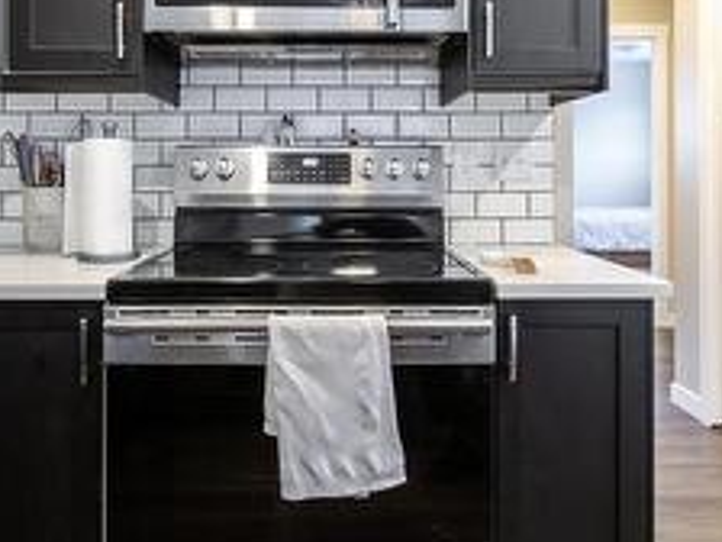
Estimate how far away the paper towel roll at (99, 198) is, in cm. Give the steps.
Edge pixels: (99, 136), (99, 261)
Physical size ≈ 29.8 cm
Size in the image = 261 - 136 = 125 px
Focal length ≈ 950 px
Depth = focal length · physical size / size in the image = 950 · 29.8 / 125 = 226.5 cm
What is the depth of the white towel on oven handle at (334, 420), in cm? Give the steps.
Edge pixels: (334, 315), (334, 499)
Physical size ≈ 35.7 cm
Size in the image = 499 - 315 = 184 px
Depth = focal length · physical size / size in the image = 950 · 35.7 / 184 = 184.3 cm
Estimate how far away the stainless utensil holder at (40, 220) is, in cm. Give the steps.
Edge pixels: (42, 186), (43, 253)
Physical size ≈ 17.7 cm
Size in the image = √((43 - 42)² + (253 - 186)²) = 67 px
Depth = focal length · physical size / size in the image = 950 · 17.7 / 67 = 251.0 cm
